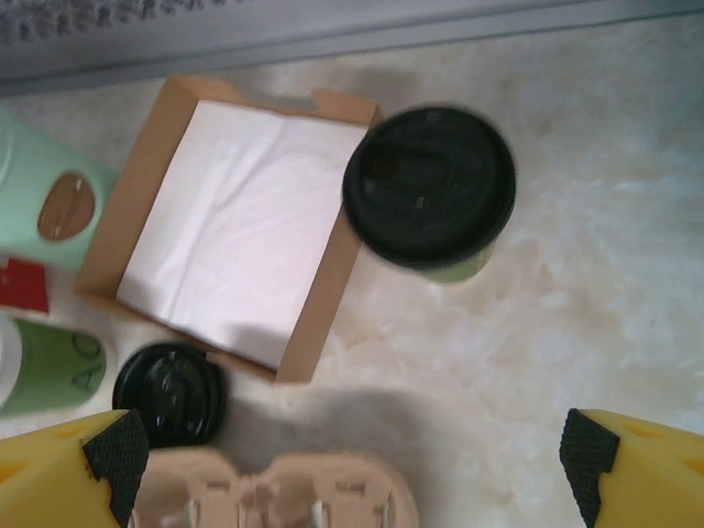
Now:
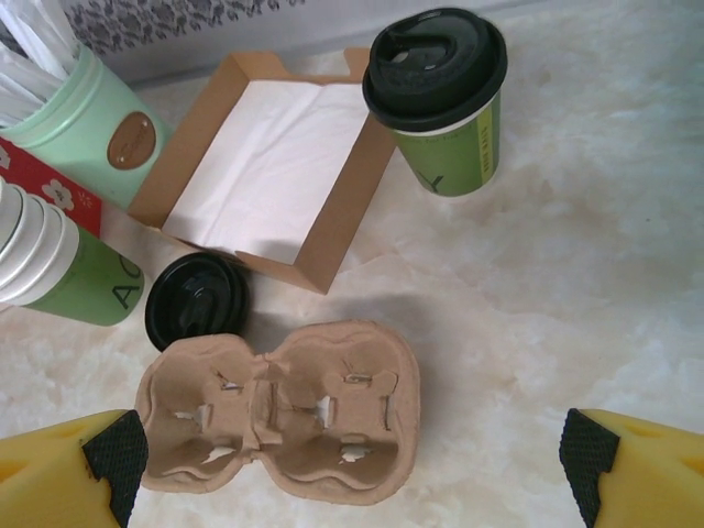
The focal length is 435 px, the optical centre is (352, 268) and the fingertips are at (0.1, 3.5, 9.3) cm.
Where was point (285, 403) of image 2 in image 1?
[277, 525]
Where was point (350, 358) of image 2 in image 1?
[342, 480]
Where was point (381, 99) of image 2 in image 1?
[362, 225]
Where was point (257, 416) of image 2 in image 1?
out of view
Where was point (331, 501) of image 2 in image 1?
out of view
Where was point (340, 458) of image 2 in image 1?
out of view
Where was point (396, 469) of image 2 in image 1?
out of view
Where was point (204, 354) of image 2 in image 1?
[184, 467]
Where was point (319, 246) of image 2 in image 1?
[300, 351]
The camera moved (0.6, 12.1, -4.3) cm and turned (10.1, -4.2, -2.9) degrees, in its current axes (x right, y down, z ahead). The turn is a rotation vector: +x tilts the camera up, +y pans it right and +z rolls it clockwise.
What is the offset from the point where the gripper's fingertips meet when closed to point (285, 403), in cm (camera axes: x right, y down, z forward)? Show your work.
Same point in image 1: (277, 525)
Lens distortion: small
With the camera's turn undone = (277, 525) rotated by (-10.1, 4.2, 2.9) degrees = (285, 634)
Parallax in y = 634 - 403 = 231 px
Pixels from centre = 634 - 268 = 366 px
Depth = (focal length * move down - pixels from centre * move ahead) / parallax = (435 * 12.1 - 366 * (-4.3)) / 231 = (5263.5 - (-1573.8)) / 231 = 6837.3 / 231 = 29.6 cm
Right of the camera = (x - centre x) * depth / focal length = (285 - 352) * 29.6 / 435 = -4.6 cm
Down from the camera = (y - centre y) * depth / focal length = (403 - 268) * 29.6 / 435 = 9.2 cm
From the fingertips = (right, down, depth) - fingertips = (-4.6, 9.2, 29.6) - (0.1, 3.5, 9.3) = (-4.7, 5.7, 20.3) cm
Between the fingers? no
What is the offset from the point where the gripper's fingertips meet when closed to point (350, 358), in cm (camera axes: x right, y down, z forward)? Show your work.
Same point in image 1: (342, 480)
Lens distortion: small
With the camera's turn undone = (342, 480) rotated by (-10.1, 4.2, 2.9) degrees = (361, 585)
Parallax in y = 585 - 358 = 227 px
Pixels from centre = 585 - 268 = 317 px
Depth = (focal length * move down - pixels from centre * move ahead) / parallax = (435 * 12.1 - 317 * (-4.3)) / 227 = (5263.5 - (-1363.1)) / 227 = 6626.6 / 227 = 29.2 cm
Right of the camera = (x - centre x) * depth / focal length = (350 - 352) * 29.2 / 435 = -0.1 cm
Down from the camera = (y - centre y) * depth / focal length = (358 - 268) * 29.2 / 435 = 6.0 cm
From the fingertips = (right, down, depth) - fingertips = (-0.1, 6.0, 29.2) - (0.1, 3.5, 9.3) = (-0.2, 2.5, 19.9) cm
Between the fingers? no
